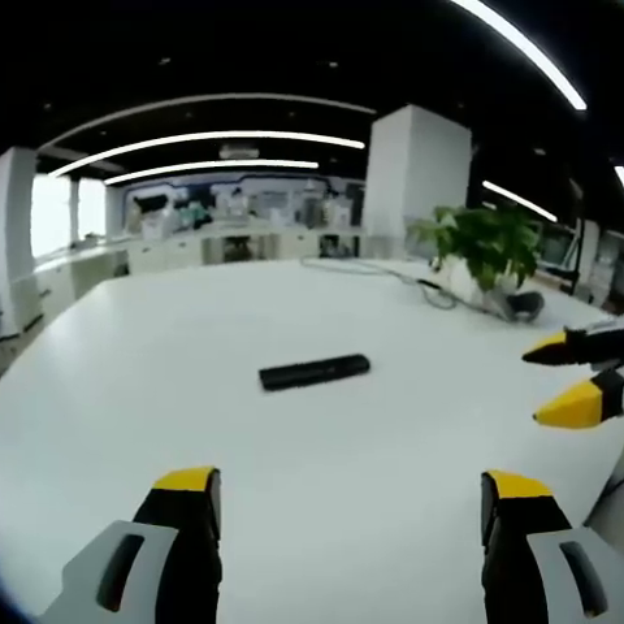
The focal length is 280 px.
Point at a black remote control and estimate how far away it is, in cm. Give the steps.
Location: (313, 373)
Endpoints: (260, 381), (371, 364)
Span in pixels = sqrt((371 - 260)^2 + (381 - 364)^2) = 112 px
True span ≈ 15.1 cm
Depth = focal length * true span / span in pixels = 280 * 15.1 / 112 = 37.8 cm
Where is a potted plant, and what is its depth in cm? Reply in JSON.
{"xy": [485, 245], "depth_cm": 61.7}
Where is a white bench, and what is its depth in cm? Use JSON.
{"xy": [118, 389], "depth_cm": 26.4}
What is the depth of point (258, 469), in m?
0.215
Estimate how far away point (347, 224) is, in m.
3.667
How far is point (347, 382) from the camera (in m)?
0.354
